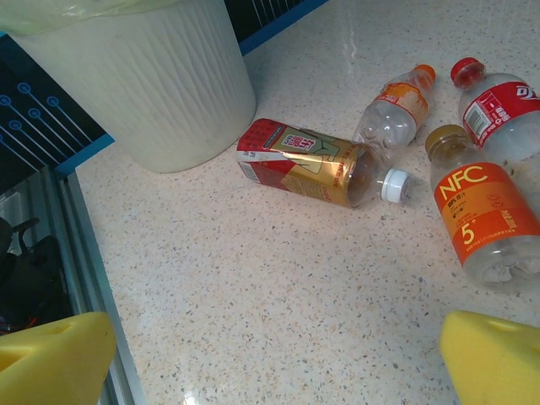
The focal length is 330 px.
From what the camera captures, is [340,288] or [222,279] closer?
[340,288]

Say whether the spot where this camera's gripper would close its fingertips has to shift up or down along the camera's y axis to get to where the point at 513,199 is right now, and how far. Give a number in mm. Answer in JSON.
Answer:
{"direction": "up", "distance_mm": 39}

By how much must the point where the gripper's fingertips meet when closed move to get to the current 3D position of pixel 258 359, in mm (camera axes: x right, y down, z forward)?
(-12, 97, 187)

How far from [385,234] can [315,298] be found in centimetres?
9.0

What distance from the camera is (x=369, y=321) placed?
0.272 meters

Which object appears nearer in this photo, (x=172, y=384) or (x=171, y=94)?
(x=172, y=384)

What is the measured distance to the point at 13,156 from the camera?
0.587 meters

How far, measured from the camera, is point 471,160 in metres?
0.279

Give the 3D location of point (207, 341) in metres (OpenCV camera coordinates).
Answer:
(-0.059, 0.125, 0.305)

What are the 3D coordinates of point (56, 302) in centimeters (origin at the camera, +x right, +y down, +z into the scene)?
(-25.3, 11.4, 38.6)

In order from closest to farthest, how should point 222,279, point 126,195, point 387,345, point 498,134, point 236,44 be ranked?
1. point 387,345
2. point 498,134
3. point 222,279
4. point 236,44
5. point 126,195

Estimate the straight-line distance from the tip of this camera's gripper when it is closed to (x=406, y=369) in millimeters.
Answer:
200

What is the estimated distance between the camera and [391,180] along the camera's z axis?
0.970ft

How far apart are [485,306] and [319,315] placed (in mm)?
130

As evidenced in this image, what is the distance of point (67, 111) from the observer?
0.595 m

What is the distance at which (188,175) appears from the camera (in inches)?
18.26

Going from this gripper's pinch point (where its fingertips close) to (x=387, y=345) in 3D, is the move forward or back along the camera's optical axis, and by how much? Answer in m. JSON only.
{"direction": "forward", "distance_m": 0.164}

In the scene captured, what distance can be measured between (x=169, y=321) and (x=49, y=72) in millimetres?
306

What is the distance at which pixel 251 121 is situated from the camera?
19.36 inches

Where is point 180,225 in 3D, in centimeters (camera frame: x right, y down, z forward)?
(-11.3, 2.5, 40.9)

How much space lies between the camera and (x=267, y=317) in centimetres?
30.1

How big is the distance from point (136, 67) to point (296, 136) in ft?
0.606

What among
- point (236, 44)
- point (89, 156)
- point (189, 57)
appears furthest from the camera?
point (89, 156)

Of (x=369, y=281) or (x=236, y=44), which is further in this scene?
(x=236, y=44)

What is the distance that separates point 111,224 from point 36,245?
11.7 centimetres

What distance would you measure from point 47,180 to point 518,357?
2.250ft

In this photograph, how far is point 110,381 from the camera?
310mm
